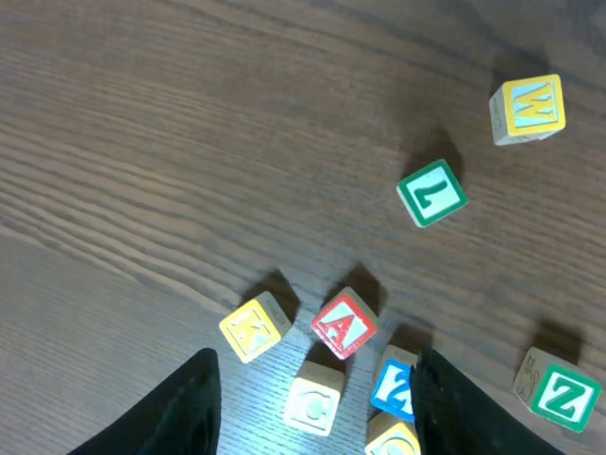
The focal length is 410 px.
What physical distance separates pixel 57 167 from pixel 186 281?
0.437ft

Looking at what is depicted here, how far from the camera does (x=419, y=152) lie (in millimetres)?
261

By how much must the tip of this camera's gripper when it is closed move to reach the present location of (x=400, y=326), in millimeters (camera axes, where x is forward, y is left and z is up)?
(169, -62, -30)

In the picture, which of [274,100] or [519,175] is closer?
[519,175]

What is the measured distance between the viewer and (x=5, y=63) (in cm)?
31.9

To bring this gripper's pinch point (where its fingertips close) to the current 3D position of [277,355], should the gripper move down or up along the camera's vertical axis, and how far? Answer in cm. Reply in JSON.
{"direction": "down", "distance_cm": 5.4}

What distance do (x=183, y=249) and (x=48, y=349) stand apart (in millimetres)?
136

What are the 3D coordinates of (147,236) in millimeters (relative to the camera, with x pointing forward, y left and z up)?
(298, 112, -7)

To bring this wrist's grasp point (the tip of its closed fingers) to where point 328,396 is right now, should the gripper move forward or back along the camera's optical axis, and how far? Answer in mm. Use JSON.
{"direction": "forward", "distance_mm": 148}

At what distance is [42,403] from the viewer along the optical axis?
0.316 meters

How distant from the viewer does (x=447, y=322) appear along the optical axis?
0.259 metres

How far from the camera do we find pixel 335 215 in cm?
27.2

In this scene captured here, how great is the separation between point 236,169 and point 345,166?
7.5 cm

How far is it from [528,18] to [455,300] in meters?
0.180

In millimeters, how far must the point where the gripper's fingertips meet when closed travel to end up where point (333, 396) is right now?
163

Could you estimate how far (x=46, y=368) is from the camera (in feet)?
1.034

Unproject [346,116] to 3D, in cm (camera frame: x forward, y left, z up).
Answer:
(26.9, -2.9, 7.3)

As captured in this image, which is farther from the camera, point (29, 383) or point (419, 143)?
point (29, 383)

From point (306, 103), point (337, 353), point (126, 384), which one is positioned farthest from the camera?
point (126, 384)

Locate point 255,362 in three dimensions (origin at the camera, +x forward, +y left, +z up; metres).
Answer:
(0.283, 0.032, -0.093)

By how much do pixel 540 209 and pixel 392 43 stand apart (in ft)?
0.460

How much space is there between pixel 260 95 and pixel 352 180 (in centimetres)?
8.6

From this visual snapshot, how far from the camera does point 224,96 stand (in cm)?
28.5

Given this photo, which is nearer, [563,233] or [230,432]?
[563,233]

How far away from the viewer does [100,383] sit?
30.7 cm

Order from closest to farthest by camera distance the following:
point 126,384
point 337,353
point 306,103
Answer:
1. point 337,353
2. point 306,103
3. point 126,384

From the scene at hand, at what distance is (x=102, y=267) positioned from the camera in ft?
0.999
